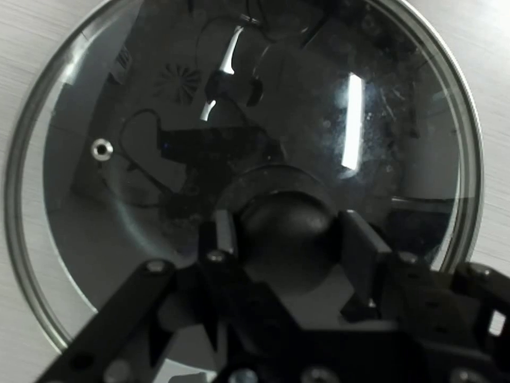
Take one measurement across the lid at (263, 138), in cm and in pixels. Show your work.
Actual size ≈ 25.1 cm
Edge pixels: (4, 190), (470, 97)
Apparent size = sqrt((470 - 4)^2 + (190 - 97)^2) = 475 px
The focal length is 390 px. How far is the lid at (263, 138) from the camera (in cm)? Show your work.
Depth = focal length * actual size / apparent size = 390 * 25.1 / 475 = 20.6 cm
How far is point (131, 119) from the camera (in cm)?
20.1
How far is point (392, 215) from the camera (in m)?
0.219
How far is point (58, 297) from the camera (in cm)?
34.9
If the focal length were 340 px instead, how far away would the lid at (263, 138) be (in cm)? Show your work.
Depth = focal length * actual size / apparent size = 340 * 25.1 / 475 = 18.0 cm
